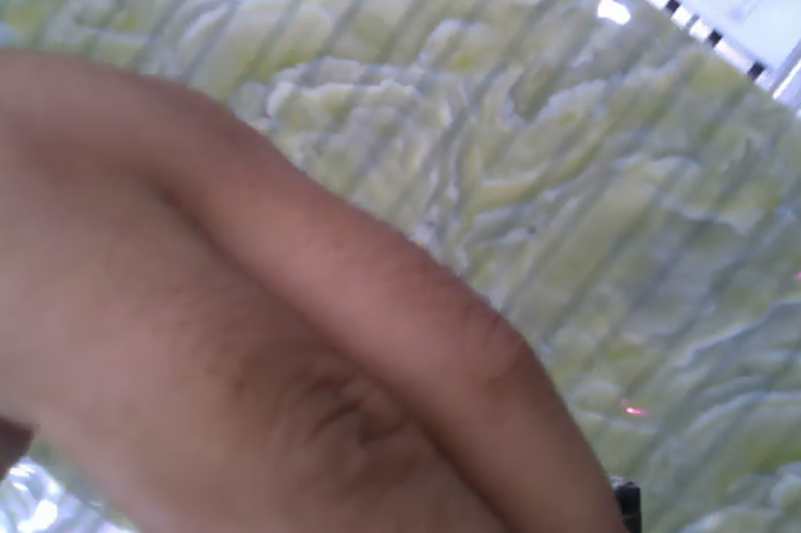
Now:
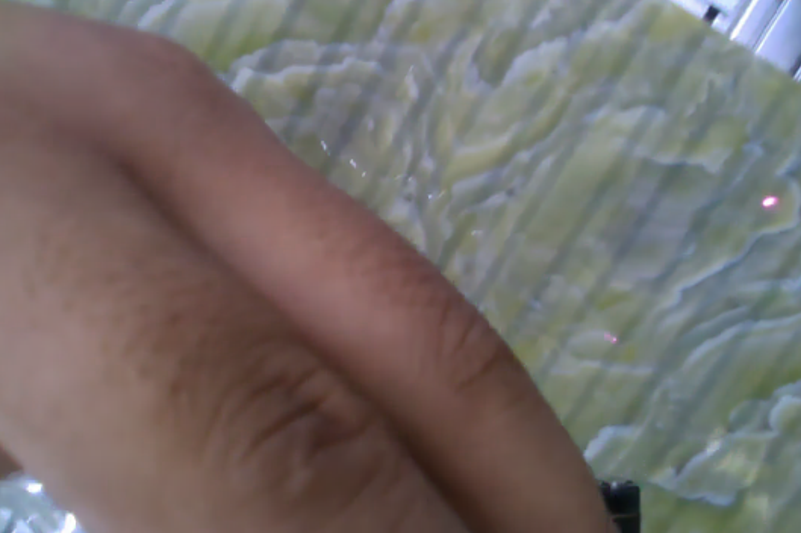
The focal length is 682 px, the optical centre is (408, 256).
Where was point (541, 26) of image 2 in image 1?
[581, 66]
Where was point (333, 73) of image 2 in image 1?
[370, 93]
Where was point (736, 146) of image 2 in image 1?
[768, 208]
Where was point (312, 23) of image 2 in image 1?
[356, 43]
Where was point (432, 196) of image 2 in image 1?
[453, 224]
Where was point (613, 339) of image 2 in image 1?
[620, 394]
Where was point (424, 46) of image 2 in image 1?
[462, 74]
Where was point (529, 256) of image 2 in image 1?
[543, 296]
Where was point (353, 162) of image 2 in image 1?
[379, 182]
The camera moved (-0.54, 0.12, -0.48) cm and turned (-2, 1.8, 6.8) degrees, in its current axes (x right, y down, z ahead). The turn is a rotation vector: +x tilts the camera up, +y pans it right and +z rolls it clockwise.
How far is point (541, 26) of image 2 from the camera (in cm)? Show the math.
In image 1: (581, 66)
Lens distortion: small
Without the rotation = (581, 66) rotated by (2, -1.8, -6.8) degrees = (535, 24)
Disparity in x = 535 - 541 = -6 px, too small to triangulate
Depth ≈ 52.7 cm
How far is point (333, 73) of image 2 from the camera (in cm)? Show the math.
In image 1: (370, 93)
Lens distortion: small
Without the rotation = (370, 93) rotated by (2, -1.8, -6.8) degrees = (327, 74)
Disparity in x = 327 - 333 = -6 px, too small to triangulate
Depth ≈ 53.2 cm
